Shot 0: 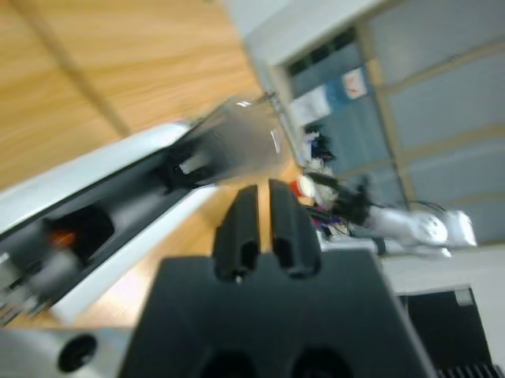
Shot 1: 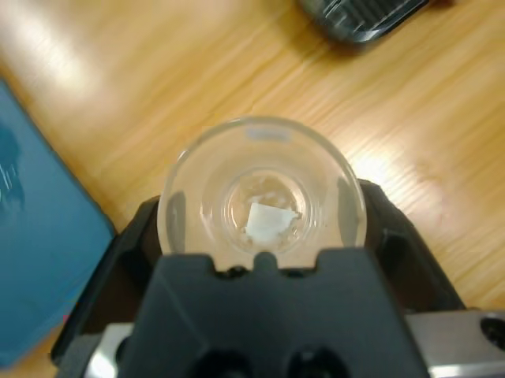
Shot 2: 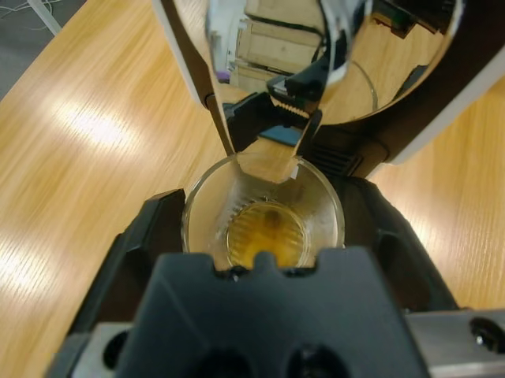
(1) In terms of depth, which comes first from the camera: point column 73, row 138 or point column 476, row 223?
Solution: point column 476, row 223
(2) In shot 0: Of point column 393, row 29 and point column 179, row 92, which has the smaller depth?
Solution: point column 179, row 92
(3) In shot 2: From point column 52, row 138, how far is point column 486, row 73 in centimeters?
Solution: 34
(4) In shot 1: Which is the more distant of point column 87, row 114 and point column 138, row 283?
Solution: point column 87, row 114
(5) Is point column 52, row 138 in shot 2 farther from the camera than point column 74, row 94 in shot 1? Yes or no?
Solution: Yes
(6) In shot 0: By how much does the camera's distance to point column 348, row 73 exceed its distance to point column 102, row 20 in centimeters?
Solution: 168
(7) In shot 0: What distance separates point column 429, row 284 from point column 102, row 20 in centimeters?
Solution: 292
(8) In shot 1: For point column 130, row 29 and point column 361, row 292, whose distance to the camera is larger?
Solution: point column 130, row 29
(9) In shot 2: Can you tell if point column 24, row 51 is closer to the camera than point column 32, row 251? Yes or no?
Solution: No
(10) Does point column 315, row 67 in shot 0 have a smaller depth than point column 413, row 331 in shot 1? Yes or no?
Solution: No
